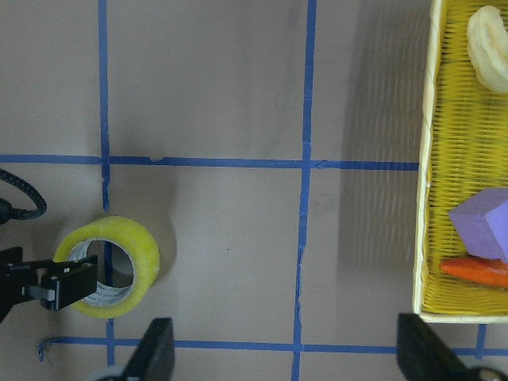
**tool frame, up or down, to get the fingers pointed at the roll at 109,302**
down

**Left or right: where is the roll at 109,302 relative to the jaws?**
left

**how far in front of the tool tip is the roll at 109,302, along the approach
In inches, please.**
10.2 in

